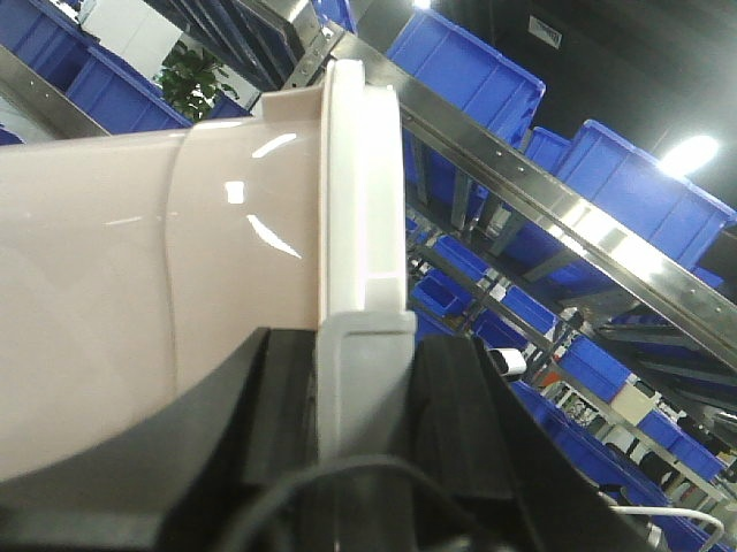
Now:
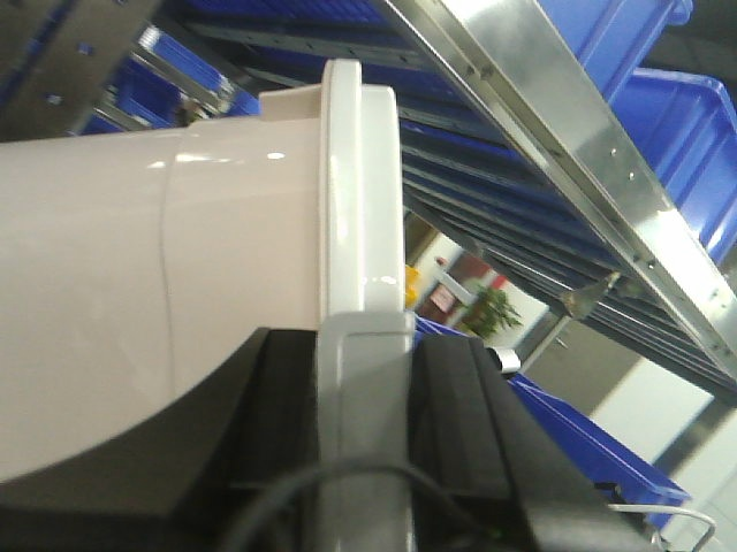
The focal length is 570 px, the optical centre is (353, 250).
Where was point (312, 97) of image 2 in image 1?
[313, 97]
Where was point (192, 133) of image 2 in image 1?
[195, 135]
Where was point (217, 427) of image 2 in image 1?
on the gripper
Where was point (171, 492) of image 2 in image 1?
on the gripper
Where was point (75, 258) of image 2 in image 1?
[79, 258]
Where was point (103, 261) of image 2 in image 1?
[107, 262]
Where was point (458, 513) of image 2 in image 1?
on the gripper
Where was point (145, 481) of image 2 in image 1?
on the gripper
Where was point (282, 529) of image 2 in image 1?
on the gripper
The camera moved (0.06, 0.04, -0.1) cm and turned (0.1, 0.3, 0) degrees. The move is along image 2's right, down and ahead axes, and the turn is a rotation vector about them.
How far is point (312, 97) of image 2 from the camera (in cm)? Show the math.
In image 1: (313, 97)
Lens distortion: small
Corrected for the turn = (313, 97) rotated by (-0.1, -0.3, 0) degrees = (310, 98)
Shift in x = 310 - 312 = -2 px, too small to triangulate
Depth: about 14.7 cm
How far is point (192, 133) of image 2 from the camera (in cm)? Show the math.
In image 1: (195, 135)
Lens distortion: small
Corrected for the turn = (195, 135) rotated by (-0.1, -0.3, 0) degrees = (192, 136)
Shift in y = 136 - 133 = 3 px, too small to triangulate
Depth: about 15.8 cm
